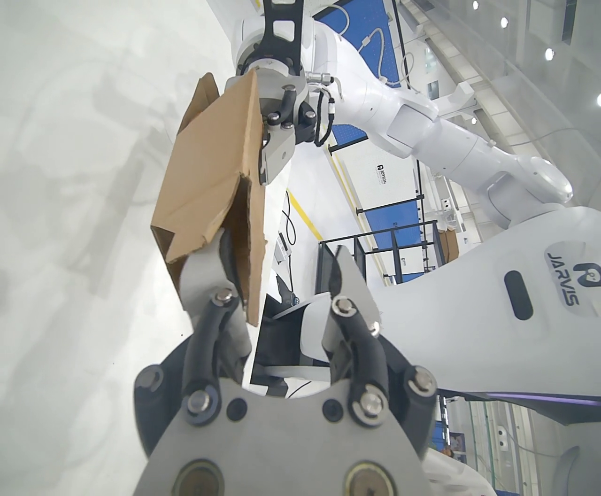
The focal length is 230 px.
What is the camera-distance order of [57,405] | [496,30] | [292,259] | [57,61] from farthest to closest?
[496,30] > [292,259] > [57,61] > [57,405]

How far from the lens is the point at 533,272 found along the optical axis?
0.905 ft

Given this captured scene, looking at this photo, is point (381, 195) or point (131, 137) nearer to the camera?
point (131, 137)

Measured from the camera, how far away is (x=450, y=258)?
1668mm

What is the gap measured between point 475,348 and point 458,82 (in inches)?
252.45

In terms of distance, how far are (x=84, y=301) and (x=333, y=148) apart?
348.8cm

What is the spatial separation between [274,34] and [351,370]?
0.269 meters

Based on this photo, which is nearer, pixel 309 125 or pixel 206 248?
pixel 206 248

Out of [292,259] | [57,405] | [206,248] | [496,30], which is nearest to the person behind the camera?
[206,248]

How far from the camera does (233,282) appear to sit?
9.8 cm

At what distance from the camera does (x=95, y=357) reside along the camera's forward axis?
0.198 metres

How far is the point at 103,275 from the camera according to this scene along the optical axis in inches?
8.54

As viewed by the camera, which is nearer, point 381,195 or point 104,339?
point 104,339

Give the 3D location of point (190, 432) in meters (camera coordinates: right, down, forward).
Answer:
(-0.023, 0.043, 0.051)

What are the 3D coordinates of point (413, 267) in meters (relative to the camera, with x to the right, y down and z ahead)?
(2.144, 0.258, 3.772)

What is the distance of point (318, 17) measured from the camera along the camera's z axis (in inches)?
82.04

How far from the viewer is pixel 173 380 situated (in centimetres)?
6.9

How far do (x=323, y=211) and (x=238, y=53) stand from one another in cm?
252.3

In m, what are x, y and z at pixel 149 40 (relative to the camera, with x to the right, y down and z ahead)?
(-0.195, -0.298, 0.291)

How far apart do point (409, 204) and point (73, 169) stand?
3955mm

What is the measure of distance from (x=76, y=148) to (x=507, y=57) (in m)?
6.295

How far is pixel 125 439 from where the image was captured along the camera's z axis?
20.5 centimetres

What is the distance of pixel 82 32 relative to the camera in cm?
21.3
